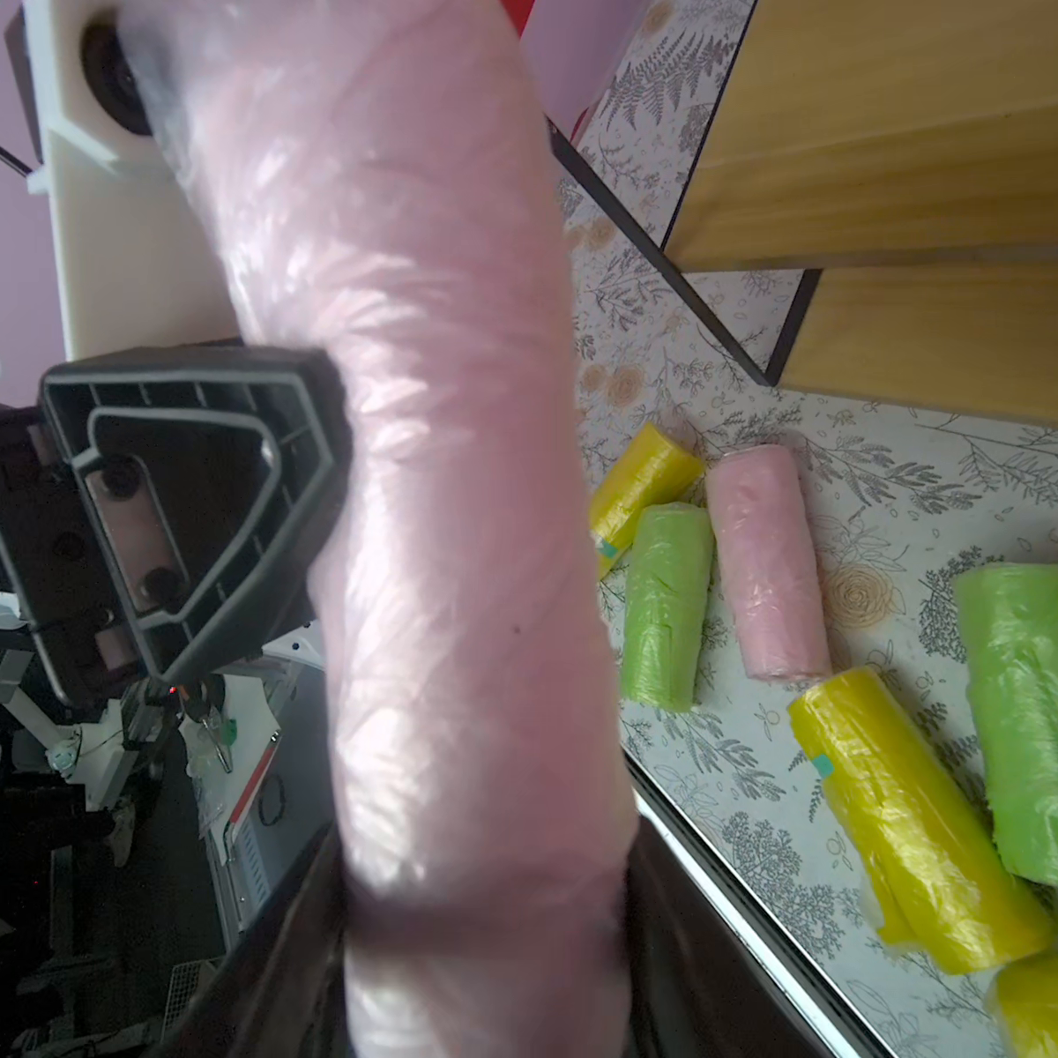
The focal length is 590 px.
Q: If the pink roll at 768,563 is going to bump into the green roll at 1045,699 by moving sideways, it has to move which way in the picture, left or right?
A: Right
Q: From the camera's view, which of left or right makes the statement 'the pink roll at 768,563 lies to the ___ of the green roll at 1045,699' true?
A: Left
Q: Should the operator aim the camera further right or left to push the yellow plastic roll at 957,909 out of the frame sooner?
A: Left
